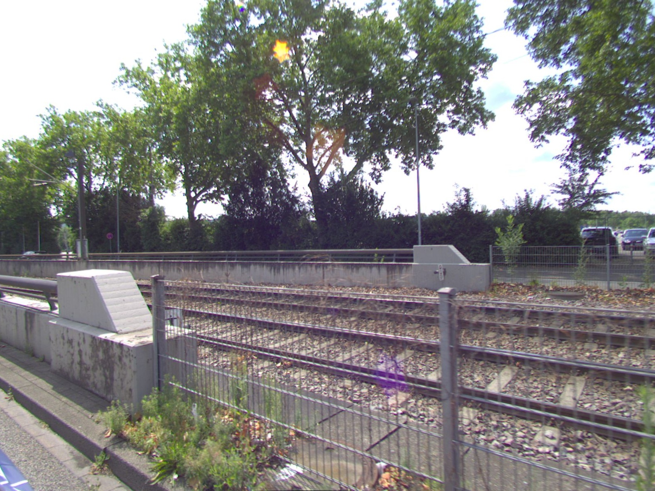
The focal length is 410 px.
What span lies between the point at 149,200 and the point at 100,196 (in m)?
11.1

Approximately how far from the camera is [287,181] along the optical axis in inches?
1248

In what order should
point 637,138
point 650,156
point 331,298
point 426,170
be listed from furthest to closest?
1. point 426,170
2. point 637,138
3. point 650,156
4. point 331,298

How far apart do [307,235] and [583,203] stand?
16034mm

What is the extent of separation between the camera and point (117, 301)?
1350cm

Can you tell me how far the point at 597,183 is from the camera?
17853mm

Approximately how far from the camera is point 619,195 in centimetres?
1689

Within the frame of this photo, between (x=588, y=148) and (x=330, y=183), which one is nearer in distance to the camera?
(x=588, y=148)

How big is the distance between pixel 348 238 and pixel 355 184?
3210 mm

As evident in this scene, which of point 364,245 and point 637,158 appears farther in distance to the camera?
point 364,245

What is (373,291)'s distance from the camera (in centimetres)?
1254

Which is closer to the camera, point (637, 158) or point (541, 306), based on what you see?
point (541, 306)

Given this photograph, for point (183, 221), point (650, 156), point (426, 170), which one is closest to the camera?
point (650, 156)

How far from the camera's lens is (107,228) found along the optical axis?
4744 cm

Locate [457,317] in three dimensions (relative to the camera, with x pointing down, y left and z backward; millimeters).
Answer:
(1447, -2652, -8526)

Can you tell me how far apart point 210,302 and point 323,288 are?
3.70 metres

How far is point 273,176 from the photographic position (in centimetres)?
3299

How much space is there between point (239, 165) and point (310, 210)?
10.4 m

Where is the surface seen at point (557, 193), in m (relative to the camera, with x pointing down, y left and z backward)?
(-2.22, -10.10, -18.44)

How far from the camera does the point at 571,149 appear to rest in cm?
2006

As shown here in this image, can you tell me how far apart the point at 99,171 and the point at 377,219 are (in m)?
32.7

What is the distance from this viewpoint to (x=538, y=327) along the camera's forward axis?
749cm

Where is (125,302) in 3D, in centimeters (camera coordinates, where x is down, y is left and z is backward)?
(185, 678, -1341)
